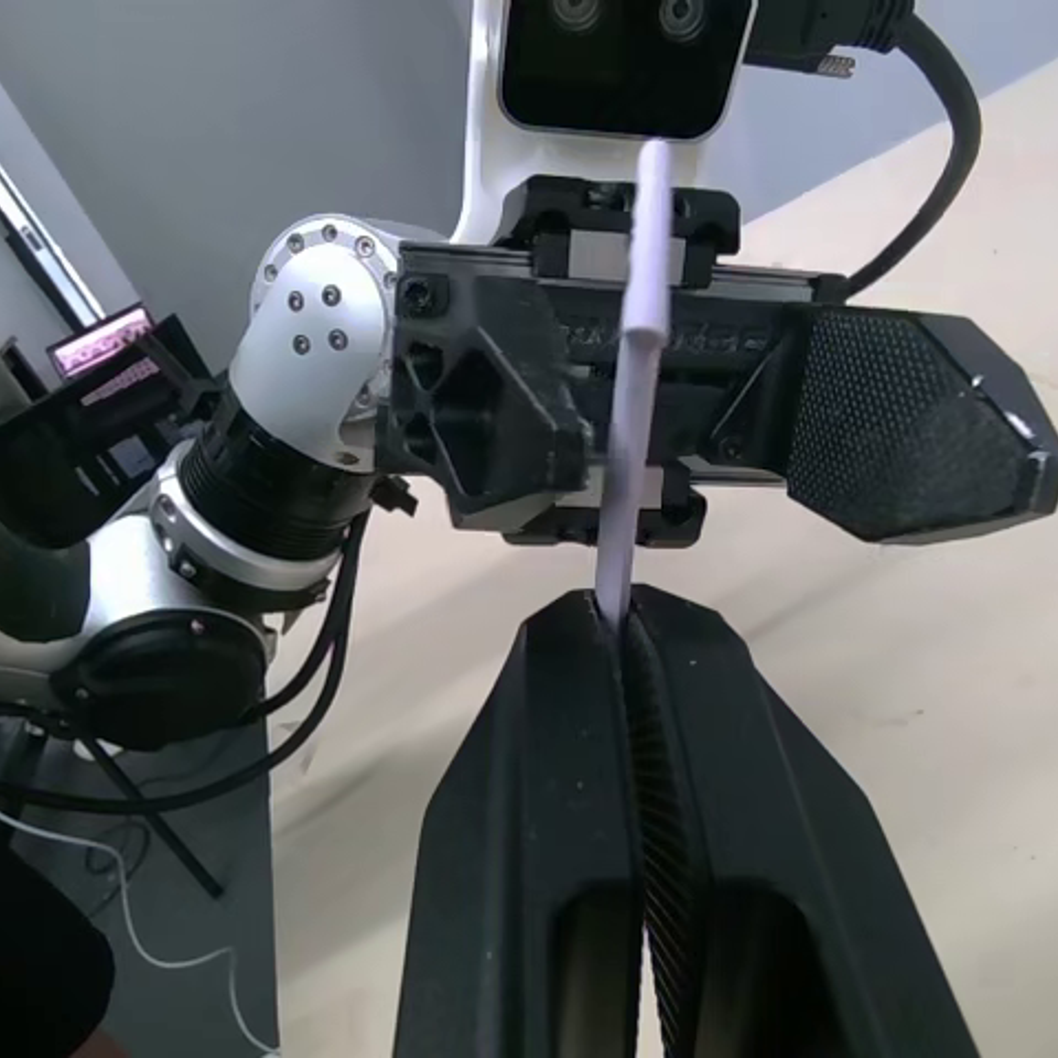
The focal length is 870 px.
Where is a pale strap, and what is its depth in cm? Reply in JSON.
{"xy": [627, 386], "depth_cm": 8.5}
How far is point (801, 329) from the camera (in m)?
0.14
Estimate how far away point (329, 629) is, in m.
0.33
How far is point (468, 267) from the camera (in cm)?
14.2
